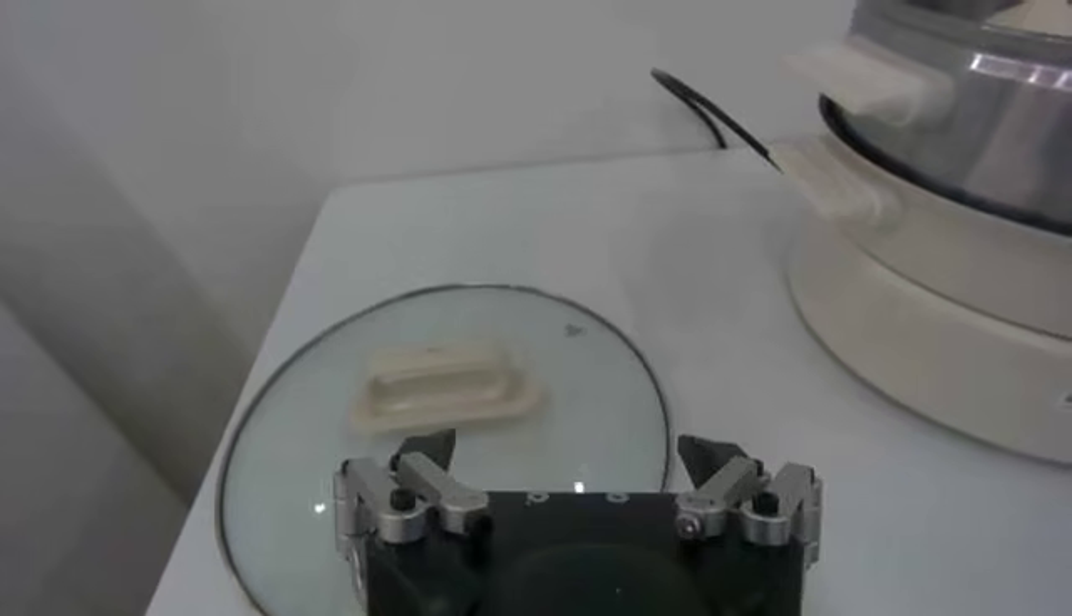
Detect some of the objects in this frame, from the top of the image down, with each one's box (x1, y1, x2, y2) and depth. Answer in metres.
black power cord: [652, 69, 781, 171], 0.601 m
glass pot lid: [216, 285, 670, 616], 0.351 m

